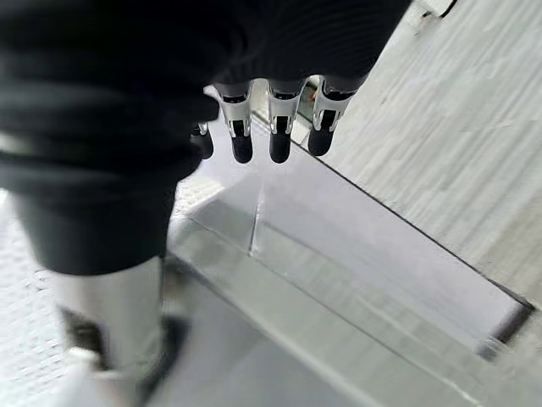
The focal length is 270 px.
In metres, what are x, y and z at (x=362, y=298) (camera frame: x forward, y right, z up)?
(0.159, 0.062, -0.050)

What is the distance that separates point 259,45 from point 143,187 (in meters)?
0.046

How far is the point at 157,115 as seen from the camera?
0.169ft

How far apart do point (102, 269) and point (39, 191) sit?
0.067 ft

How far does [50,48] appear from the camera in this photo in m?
0.040

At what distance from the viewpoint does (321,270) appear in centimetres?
17.7

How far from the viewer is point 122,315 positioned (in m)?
0.070

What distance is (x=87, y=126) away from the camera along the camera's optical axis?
0.150 ft

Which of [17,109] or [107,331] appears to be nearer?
[17,109]

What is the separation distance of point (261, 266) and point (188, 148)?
0.291 ft

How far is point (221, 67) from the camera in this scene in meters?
0.061

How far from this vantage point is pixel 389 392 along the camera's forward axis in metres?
0.125

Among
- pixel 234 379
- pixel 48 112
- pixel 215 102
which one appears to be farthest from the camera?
pixel 234 379

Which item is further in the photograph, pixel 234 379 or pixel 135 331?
pixel 234 379

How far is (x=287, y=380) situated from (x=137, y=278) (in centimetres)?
7.3

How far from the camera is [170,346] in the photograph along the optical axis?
105 millimetres

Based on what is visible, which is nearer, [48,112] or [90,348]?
[48,112]

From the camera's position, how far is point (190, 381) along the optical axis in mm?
101

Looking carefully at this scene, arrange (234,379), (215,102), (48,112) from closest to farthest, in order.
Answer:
1. (48,112)
2. (215,102)
3. (234,379)

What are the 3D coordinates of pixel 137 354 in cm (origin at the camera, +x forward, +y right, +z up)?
(8.2, -3.7, -4.3)

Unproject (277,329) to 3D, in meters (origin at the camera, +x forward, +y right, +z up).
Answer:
(0.114, 0.008, -0.049)
